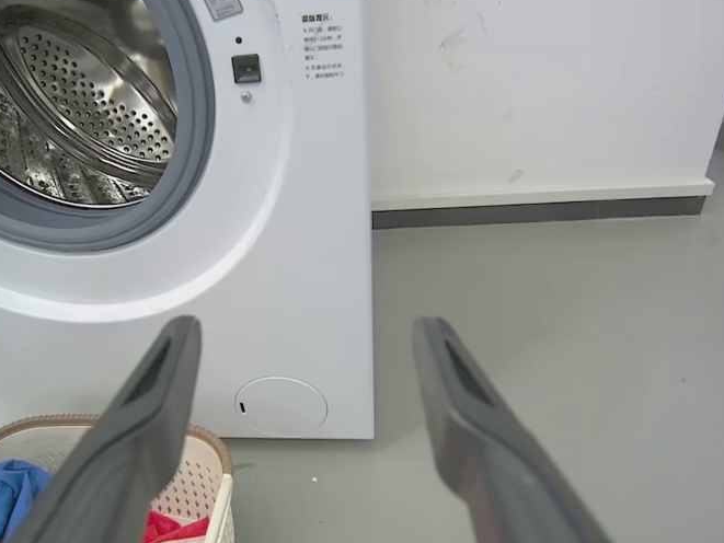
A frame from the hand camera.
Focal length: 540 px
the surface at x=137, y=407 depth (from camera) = 0.081 m.
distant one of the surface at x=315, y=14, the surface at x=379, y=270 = The surface at x=379, y=270.
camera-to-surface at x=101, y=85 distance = 0.809 m.
